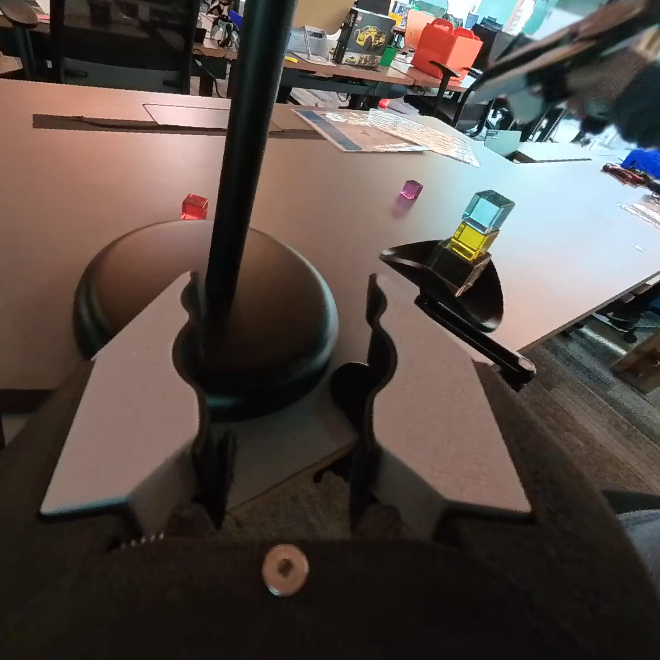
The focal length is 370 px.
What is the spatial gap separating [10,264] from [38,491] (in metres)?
0.36

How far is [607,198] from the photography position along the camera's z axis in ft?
3.70

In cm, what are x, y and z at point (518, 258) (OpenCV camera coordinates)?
(31.3, -12.5, 66.9)

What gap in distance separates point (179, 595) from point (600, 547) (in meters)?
0.06

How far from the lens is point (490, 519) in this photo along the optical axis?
65 mm

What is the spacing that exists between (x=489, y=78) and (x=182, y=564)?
1.891 ft

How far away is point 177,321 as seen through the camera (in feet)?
0.33

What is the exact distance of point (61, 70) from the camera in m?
1.09

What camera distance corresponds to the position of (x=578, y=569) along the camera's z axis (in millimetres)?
60

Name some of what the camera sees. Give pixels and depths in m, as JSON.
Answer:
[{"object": "purple cube", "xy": [410, 189], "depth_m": 0.691}, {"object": "black pole", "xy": [253, 119], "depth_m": 0.231}, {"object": "small black dish", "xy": [480, 303], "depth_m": 0.359}, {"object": "red cube", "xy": [194, 206], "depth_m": 0.435}, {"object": "pale tabletop", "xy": [94, 167], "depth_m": 0.454}]

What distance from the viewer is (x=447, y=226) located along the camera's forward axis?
2.206 feet

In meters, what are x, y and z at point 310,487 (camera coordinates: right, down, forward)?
(-0.069, 0.465, 1.143)

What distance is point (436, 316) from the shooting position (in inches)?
15.01

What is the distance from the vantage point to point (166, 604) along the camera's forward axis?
0.05 m

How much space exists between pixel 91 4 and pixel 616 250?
154.0 cm
